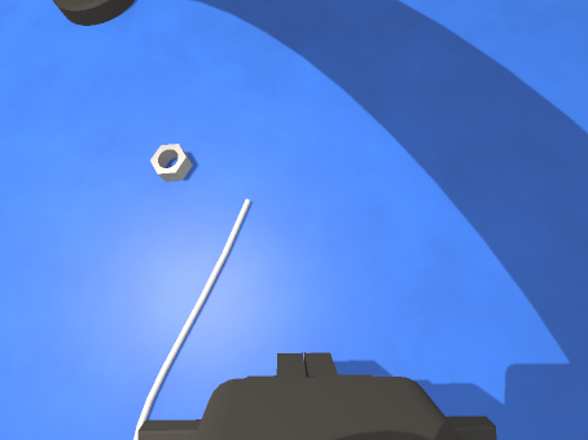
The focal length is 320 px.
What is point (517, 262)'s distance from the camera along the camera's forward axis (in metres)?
0.214

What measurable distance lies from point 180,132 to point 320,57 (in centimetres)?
13.9

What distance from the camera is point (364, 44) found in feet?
0.928

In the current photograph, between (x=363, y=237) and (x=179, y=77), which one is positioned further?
(x=179, y=77)

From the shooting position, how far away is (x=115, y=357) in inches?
8.56

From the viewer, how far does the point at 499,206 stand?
0.744 ft

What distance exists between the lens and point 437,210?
0.754 ft

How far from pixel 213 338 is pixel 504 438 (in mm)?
177

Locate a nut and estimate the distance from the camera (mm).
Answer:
[166,158], 259 mm

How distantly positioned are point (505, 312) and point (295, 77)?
0.234 meters

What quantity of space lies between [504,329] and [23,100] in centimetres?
44.2

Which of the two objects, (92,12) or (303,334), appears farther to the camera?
(92,12)

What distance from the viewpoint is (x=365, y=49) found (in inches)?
11.06

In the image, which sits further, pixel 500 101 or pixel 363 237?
pixel 500 101

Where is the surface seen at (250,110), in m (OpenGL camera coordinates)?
(-0.037, 0.093, -0.272)

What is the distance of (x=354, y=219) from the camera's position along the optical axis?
0.233 metres

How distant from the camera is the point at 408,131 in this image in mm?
252

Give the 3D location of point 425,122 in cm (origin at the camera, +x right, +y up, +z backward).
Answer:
(10.1, 7.6, -25.3)
